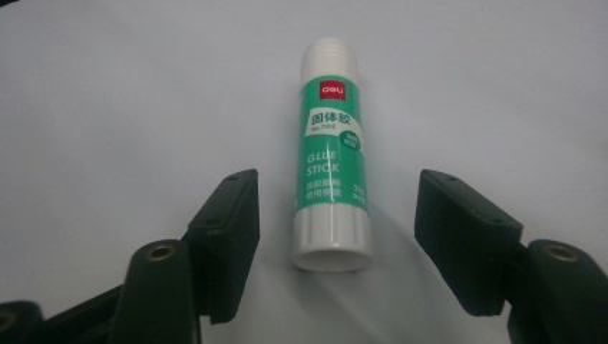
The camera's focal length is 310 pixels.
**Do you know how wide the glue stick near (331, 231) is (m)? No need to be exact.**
0.02 metres

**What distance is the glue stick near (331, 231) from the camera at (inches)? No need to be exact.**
3 inches

